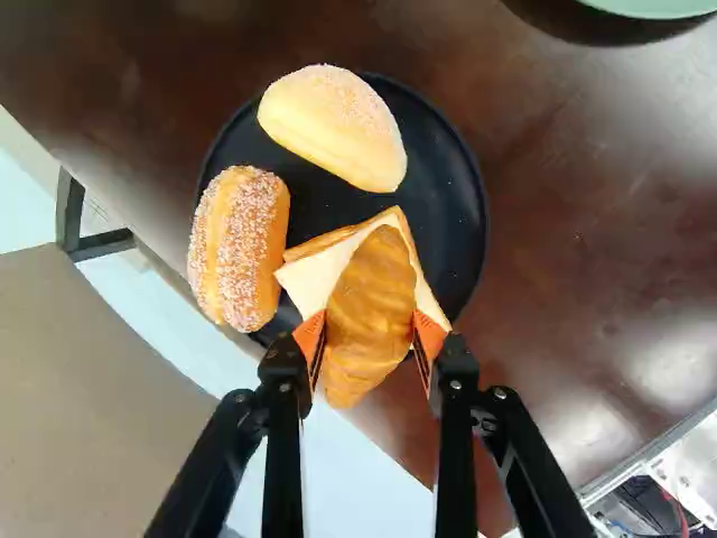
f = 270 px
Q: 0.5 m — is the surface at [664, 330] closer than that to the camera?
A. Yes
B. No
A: A
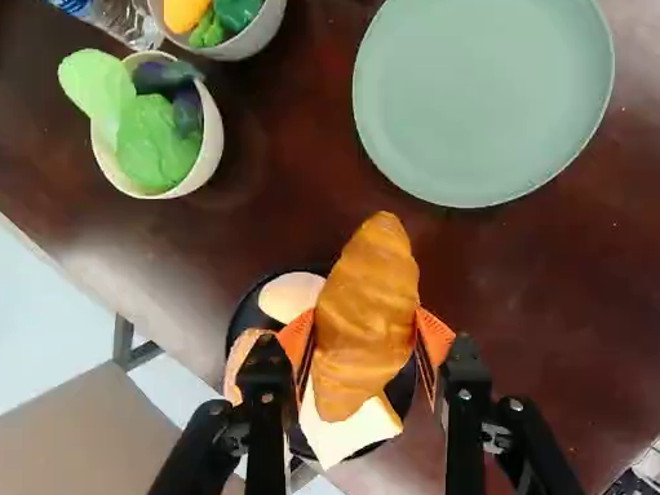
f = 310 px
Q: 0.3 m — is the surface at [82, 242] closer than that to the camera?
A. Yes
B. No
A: B
